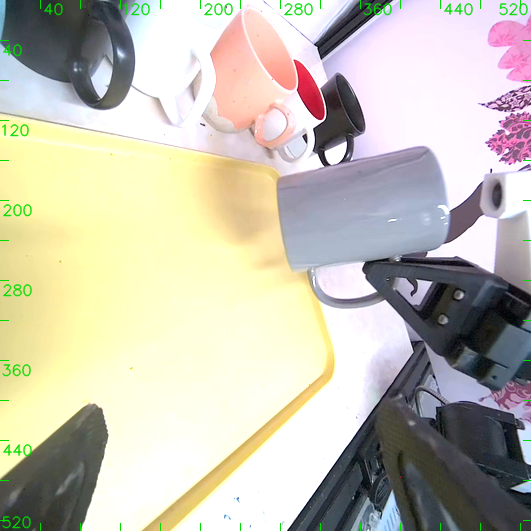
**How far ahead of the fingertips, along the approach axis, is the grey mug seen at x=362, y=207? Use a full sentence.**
Depth-wise, along the approach, the grey mug seen at x=362, y=207 lies in front of the fingers by 142 millimeters.

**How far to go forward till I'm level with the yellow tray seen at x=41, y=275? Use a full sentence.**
In the gripper's forward direction, the gap from the tips to the yellow tray seen at x=41, y=275 measures 104 millimeters.

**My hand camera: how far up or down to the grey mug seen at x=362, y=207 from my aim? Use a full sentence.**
Seen from the wrist camera, the grey mug seen at x=362, y=207 sits off the gripper axis vertically, at 20 millimeters up.

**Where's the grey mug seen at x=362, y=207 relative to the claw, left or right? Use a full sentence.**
To grasp the grey mug seen at x=362, y=207, the jaws have to slide right.

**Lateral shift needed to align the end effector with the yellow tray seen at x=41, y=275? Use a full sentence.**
The left-right offset of the yellow tray seen at x=41, y=275 with respect to the end effector is 126 millimeters left.

